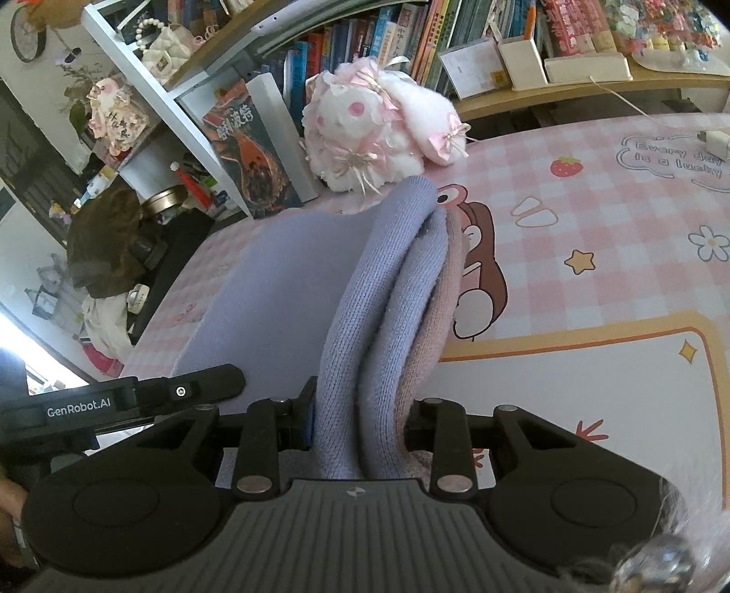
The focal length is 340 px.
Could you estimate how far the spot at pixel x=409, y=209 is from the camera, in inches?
Roughly 4.8 in.
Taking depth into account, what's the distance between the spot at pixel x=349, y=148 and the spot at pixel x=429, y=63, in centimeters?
Roughly 18.8 cm.
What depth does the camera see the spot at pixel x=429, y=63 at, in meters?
Roughly 0.395 m.
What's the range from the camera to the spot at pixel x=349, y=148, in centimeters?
Roughly 40.5 cm.
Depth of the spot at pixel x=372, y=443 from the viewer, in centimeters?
Roughly 9.9 cm.
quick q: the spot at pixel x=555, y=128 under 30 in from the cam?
Yes.
